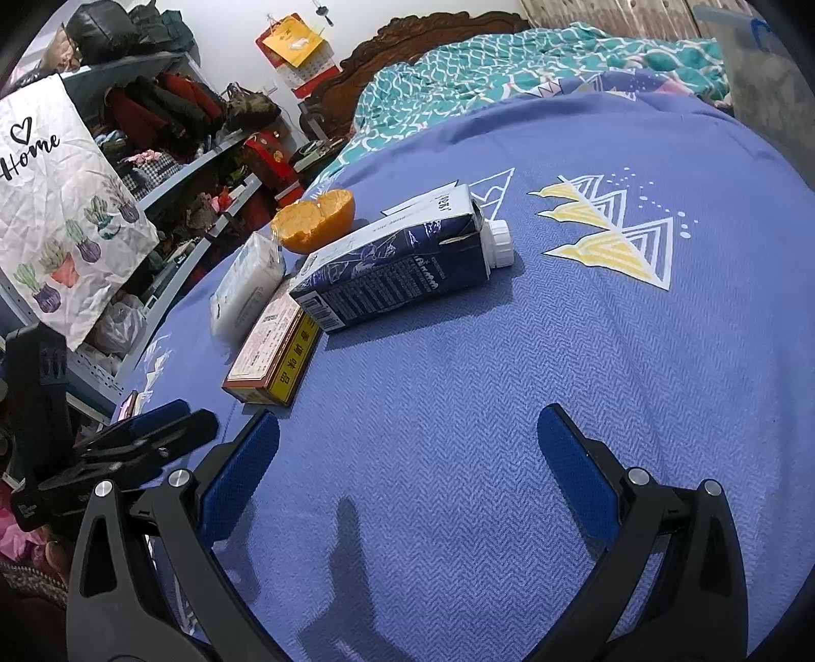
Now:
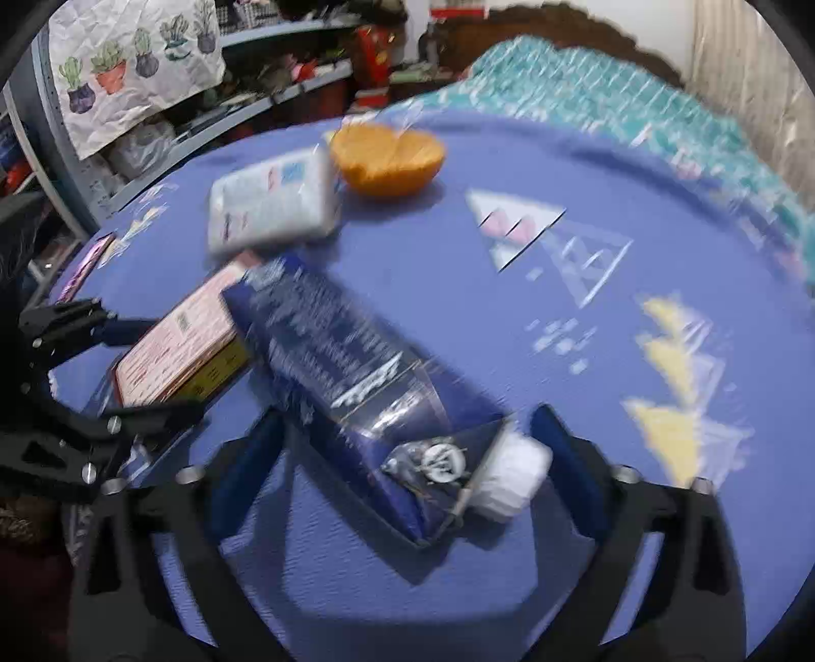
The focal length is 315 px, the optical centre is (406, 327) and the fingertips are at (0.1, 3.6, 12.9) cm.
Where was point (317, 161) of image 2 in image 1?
[260, 241]
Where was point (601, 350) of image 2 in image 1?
[515, 236]
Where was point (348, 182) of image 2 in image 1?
[295, 250]
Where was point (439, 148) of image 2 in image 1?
[348, 191]
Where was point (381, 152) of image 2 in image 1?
[309, 219]
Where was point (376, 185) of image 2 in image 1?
[315, 240]
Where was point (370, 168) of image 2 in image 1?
[306, 231]
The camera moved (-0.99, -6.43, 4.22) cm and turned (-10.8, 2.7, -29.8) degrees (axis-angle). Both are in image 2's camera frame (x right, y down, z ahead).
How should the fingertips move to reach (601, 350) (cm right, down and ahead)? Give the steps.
In image 1: (515, 236)
Lens distortion: noticeable, but triangulation still works here
Without the rotation = (515, 236) rotated by (10.8, -2.7, 29.8) degrees = (552, 240)
Shift in y = 240 − 350 = -110 px
Pixels from centre = 240 − 327 = -87 px
Depth = (focal length × move down − pixels from centre × move ahead) / shift = (315 × (-6.43) − (-87) × 4.22) / (-110) = (-2025.45 − (-367.14)) / (-110) = -1658.31 / (-110) = 15.1 cm
Right of the camera ≈ 10.8 cm
Down from the camera ≈ 1.3 cm
Offset = (right, down, depth) − fingertips = (10.8, 1.3, 15.1) − (0.1, 3.6, 12.9) = (10.7, -2.3, 2.2) cm
Is that point where the fingertips would close? no
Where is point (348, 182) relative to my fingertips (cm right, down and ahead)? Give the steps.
In image 1: (295, 250)
Lens distortion: small
Without the rotation = (295, 250) rotated by (10.8, -2.7, 29.8) degrees = (343, 129)
Shift in y = 129 − 182 = -53 px
Pixels from centre = 129 − 327 = -198 px
Depth = (focal length × move down − pixels from centre × move ahead) / shift = (315 × (-6.43) − (-198) × 4.22) / (-53) = (-2025.45 − (-835.56)) / (-53) = -1189.89 / (-53) = 22.5 cm
Right of the camera ≈ -4.6 cm
Down from the camera ≈ -11.4 cm
Offset = (right, down, depth) − fingertips = (-4.6, -11.4, 22.5) − (0.1, 3.6, 12.9) = (-4.7, -15.0, 9.6) cm
Is that point where the fingertips would close? no
